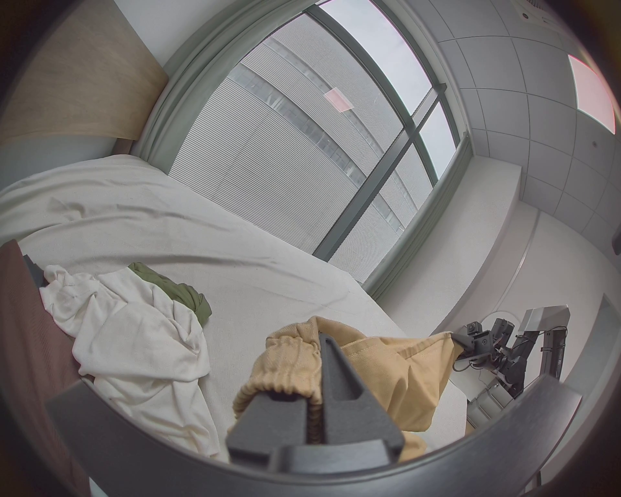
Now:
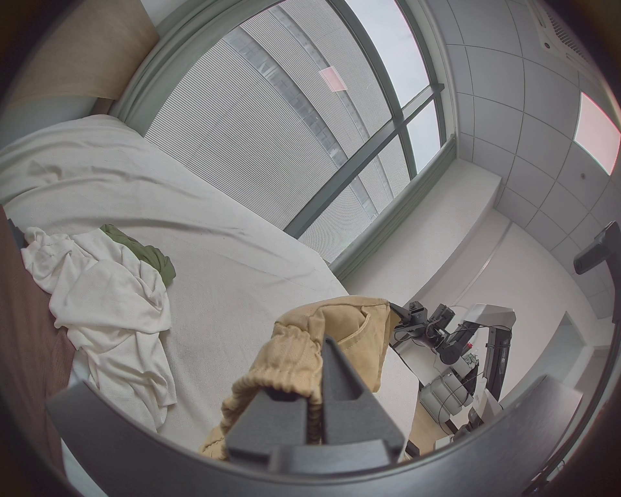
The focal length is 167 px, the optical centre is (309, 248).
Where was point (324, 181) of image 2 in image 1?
[347, 200]
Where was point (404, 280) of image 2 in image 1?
[441, 292]
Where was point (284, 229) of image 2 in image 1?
[313, 253]
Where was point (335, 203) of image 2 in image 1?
[361, 221]
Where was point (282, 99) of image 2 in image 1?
[296, 125]
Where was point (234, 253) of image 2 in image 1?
[268, 284]
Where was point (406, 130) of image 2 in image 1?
[419, 137]
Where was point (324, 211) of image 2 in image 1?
[352, 231]
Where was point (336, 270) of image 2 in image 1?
[370, 289]
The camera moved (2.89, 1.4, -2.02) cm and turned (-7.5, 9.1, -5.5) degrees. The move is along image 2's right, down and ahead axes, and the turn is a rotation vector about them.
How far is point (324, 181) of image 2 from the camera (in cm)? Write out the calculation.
In image 1: (347, 200)
Lens distortion: small
With the camera's turn undone = (347, 200) rotated by (7.5, -9.1, 5.5) degrees = (326, 180)
Disparity in x = 326 - 324 = 2 px, too small to triangulate
Depth: about 146.1 cm
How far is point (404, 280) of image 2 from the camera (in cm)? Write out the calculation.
In image 1: (441, 292)
Lens distortion: too large to triangulate
Depth: about 182.8 cm
